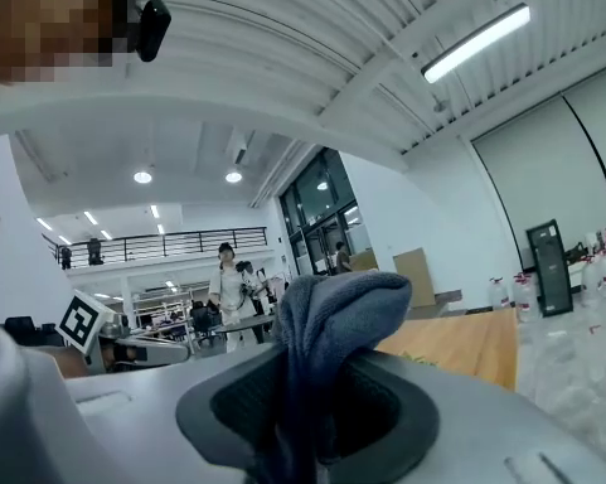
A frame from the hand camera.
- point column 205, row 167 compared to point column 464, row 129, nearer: point column 464, row 129
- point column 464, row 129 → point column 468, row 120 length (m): 0.17
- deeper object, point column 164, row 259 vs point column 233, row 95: point column 164, row 259
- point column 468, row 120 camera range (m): 2.21
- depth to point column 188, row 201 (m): 6.76
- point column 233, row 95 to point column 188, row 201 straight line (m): 6.62
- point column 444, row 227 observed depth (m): 2.87
